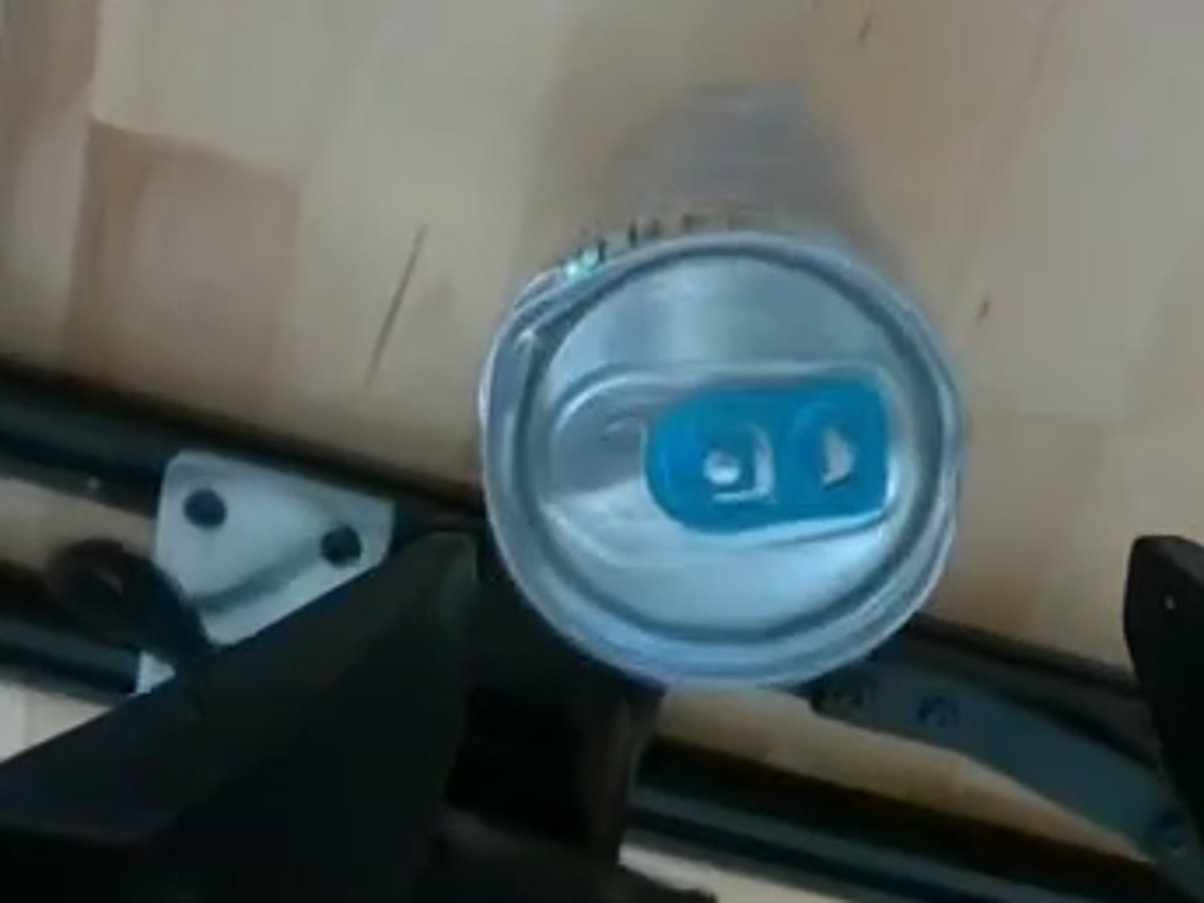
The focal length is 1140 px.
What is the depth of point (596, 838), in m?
0.201
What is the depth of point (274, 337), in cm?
25.7
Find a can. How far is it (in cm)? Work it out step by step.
Position in the image: (719, 376)
Edge pixels: (496, 532), (913, 302)
Size in pixels = sqrt((913 - 496)^2 + (532 - 302)^2) = 476 px
Actual size ≈ 5.0 cm
Depth = focal length * actual size / size in pixels = 1140 * 5.0 / 476 = 12.0 cm
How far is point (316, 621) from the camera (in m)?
0.084
